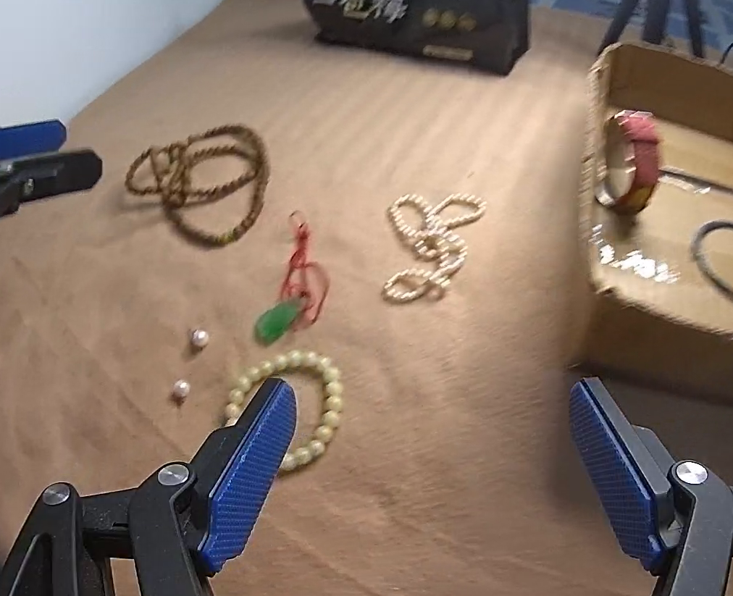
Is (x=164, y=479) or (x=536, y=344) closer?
(x=164, y=479)

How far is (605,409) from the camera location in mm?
89

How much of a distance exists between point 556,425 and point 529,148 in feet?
0.641

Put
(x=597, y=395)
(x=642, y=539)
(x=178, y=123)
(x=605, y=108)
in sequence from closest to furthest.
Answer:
(x=642, y=539), (x=597, y=395), (x=605, y=108), (x=178, y=123)

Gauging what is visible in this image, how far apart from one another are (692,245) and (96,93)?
0.661 metres

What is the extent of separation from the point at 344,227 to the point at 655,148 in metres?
0.185

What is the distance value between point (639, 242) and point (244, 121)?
32.1 centimetres

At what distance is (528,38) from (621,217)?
24.1 centimetres

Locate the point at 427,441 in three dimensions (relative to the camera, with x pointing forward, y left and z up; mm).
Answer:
(186, -25, -63)

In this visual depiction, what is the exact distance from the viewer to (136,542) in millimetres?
60

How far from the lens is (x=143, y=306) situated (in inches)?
10.13

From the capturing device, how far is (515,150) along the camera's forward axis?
0.283 m

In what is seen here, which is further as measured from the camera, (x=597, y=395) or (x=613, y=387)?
(x=613, y=387)

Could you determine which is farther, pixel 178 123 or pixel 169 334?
pixel 178 123

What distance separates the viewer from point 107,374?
9.20 inches

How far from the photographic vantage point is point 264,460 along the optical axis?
0.095m

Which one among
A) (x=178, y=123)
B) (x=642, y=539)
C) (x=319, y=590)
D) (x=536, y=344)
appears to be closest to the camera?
(x=642, y=539)

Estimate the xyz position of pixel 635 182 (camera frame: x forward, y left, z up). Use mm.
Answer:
(200, -142, 61)

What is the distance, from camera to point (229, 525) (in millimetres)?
75

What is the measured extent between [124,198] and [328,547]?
302 mm

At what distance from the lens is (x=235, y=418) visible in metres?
0.203

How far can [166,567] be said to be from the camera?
5.6 centimetres

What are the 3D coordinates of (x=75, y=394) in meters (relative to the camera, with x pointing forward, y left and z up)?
(0.230, 0.182, -0.062)
